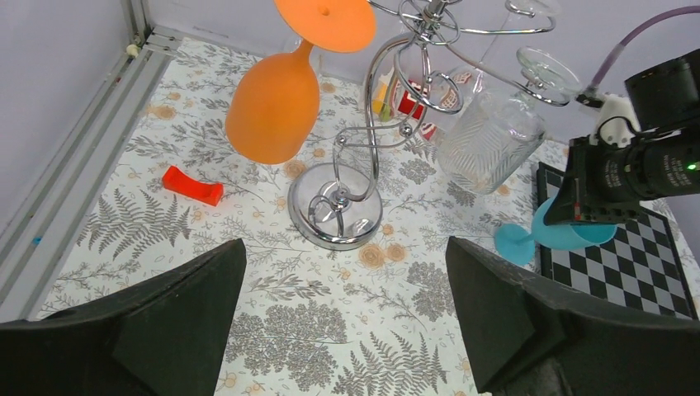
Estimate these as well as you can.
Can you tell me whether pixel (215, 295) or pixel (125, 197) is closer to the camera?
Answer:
pixel (215, 295)
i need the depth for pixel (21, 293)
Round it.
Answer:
roughly 39 cm
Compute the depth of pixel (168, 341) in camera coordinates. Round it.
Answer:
roughly 9 cm
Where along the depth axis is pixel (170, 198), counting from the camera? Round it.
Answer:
roughly 49 cm
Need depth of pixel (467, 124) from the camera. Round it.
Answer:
roughly 31 cm
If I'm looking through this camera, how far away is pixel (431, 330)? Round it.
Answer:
roughly 50 cm
